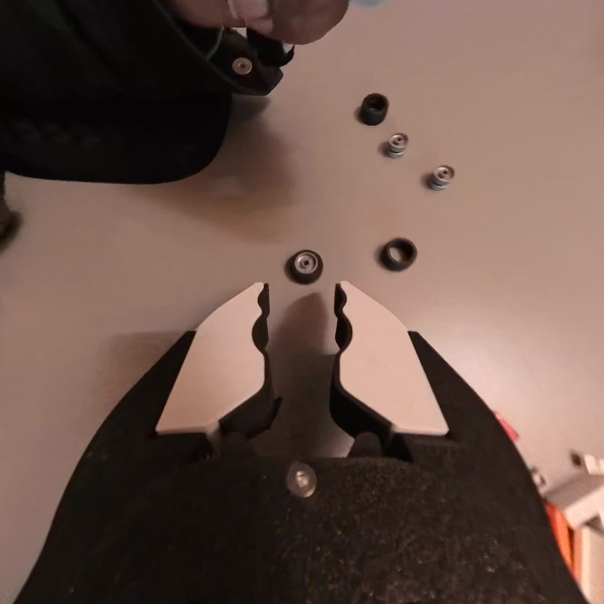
Prompt: the surface at (19, 276) or the surface at (237, 312) nearer to camera
a) the surface at (19, 276)
b) the surface at (237, 312)
Response: b

Prompt: I want the one farther from the camera, the surface at (76, 14) or the surface at (37, 108).
a) the surface at (37, 108)
b) the surface at (76, 14)
Response: a

Prompt: closer one? the surface at (432, 19) / the surface at (278, 297)
a) the surface at (278, 297)
b) the surface at (432, 19)
Response: a

Prompt: How far off is the surface at (53, 312) from whoever took this picture?
a) 4.6 centimetres
b) 16.2 centimetres
c) 8.6 centimetres
Response: b

Prompt: Distance between the surface at (19, 276) and the surface at (237, 312) please
a) 32.0 centimetres
b) 9.7 centimetres
c) 17.6 centimetres
d) 5.3 centimetres
Response: c

